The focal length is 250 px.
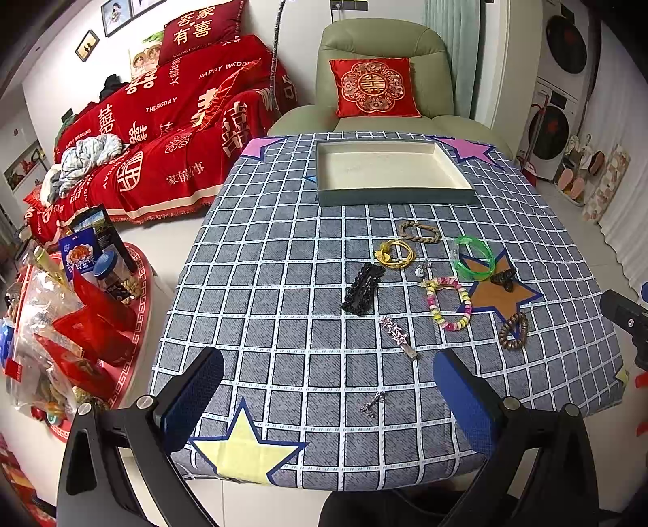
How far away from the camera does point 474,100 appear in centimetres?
104.7

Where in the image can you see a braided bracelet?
(419, 232)

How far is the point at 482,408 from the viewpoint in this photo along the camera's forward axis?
0.200ft

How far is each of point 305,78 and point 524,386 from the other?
1986 mm

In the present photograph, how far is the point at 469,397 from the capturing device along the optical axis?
69 mm

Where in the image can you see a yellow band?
[396,249]

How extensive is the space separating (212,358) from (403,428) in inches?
8.30

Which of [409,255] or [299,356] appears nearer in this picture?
[299,356]

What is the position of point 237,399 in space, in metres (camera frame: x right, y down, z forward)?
(-0.099, 0.134, 0.240)

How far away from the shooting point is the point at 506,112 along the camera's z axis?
2.937 ft

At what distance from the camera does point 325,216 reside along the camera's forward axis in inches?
15.82

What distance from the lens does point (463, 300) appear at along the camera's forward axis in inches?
11.54

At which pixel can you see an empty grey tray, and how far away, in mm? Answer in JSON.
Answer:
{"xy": [385, 172], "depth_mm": 471}

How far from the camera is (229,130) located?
913 millimetres

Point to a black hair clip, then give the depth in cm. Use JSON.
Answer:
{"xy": [361, 289], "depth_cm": 31.1}

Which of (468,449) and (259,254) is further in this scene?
(259,254)

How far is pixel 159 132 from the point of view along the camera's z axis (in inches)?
50.24

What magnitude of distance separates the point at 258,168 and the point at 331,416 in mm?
516

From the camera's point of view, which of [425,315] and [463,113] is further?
[463,113]

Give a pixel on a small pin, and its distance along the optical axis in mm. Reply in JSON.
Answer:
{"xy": [374, 401], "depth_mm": 230}

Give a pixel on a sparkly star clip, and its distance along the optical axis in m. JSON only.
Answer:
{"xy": [398, 337], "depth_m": 0.269}

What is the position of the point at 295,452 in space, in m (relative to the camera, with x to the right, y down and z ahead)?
(-0.032, 0.175, 0.205)

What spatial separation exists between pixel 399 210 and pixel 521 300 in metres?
0.248
